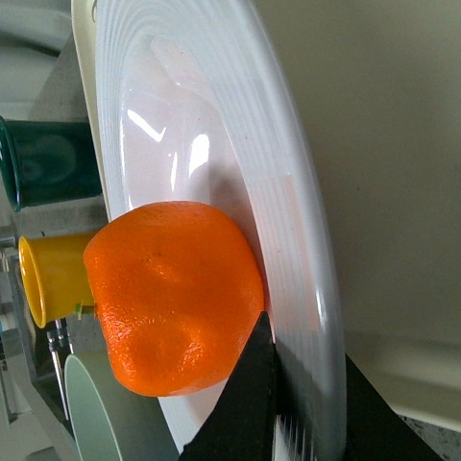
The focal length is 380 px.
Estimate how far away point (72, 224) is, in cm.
45.3
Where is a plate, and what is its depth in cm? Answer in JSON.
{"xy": [199, 117], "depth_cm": 15.4}
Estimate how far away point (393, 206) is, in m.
0.12
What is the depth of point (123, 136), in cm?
19.9
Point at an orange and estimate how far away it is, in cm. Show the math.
Location: (175, 280)
Edges: (151, 204), (205, 386)
Size in pixels = √((205 - 151)² + (386 - 204)²) = 190 px
Physical size ≈ 6.5 cm
Depth = focal length · physical size / size in pixels = 380 · 6.5 / 190 = 13.0 cm
